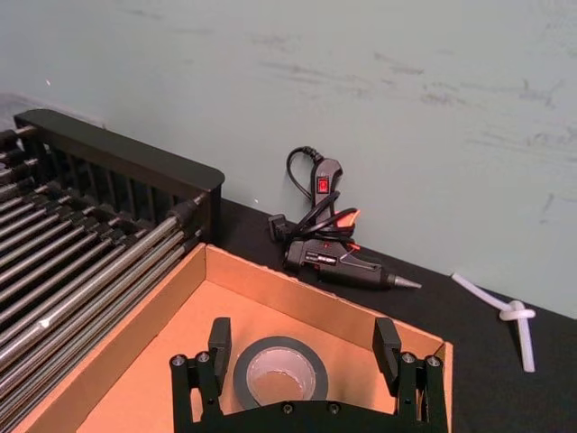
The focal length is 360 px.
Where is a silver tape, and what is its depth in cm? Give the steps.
Location: (280, 372)
Endpoints: (234, 376), (322, 364)
Size in the image = √((322 - 234)² + (376 - 364)²) = 89 px
Physical size ≈ 5.6 cm
Distance = focal length × physical size / size in the image = 360 × 5.6 / 89 = 22.7 cm
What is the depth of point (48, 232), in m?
0.31
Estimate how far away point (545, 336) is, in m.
0.31
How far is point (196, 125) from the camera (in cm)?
37.8
